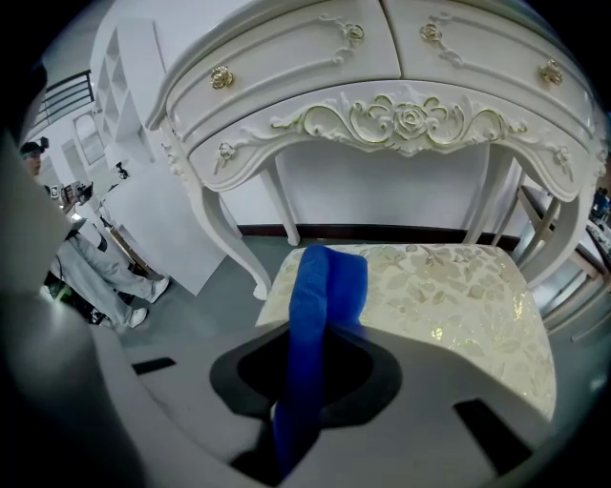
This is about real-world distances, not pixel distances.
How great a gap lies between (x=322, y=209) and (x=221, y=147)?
1.927ft

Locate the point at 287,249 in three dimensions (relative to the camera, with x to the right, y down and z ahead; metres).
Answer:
(-0.125, 0.011, 0.861)

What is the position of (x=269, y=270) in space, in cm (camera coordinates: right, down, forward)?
(-21.6, 12.7, 77.9)

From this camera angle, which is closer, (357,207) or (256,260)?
(256,260)

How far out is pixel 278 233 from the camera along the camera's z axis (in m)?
0.945

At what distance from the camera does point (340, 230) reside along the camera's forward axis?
76.6 centimetres

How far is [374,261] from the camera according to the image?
0.145 meters

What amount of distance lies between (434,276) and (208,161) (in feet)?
1.150

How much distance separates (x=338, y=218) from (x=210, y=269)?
2.830ft

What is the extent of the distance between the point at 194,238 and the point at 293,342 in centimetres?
94.3

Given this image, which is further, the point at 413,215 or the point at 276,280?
the point at 413,215

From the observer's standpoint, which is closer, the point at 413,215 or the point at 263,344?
the point at 263,344

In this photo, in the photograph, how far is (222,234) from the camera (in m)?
0.376

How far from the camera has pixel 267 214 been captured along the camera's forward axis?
0.875 m

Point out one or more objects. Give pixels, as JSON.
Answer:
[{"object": "white carved dressing table", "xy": [383, 66]}, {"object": "gold-patterned cushioned seat", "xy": [449, 287]}]

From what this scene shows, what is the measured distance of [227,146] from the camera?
16.8 centimetres

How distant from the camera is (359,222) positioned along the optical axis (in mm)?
705
